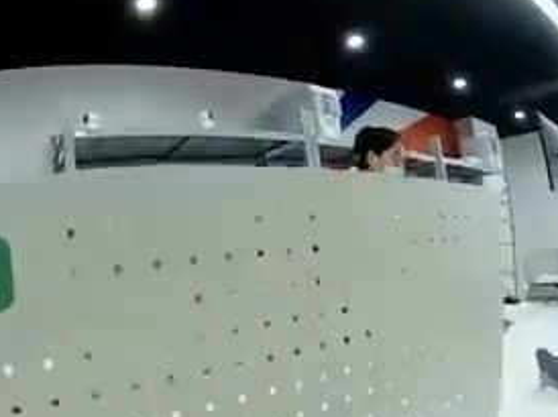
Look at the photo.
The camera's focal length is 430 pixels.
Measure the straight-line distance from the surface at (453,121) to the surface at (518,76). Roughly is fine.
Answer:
4 ft
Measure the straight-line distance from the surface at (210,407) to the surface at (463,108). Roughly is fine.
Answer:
17 ft
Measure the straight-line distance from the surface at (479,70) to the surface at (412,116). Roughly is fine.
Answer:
3 ft
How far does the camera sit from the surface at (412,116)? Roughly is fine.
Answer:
15 ft
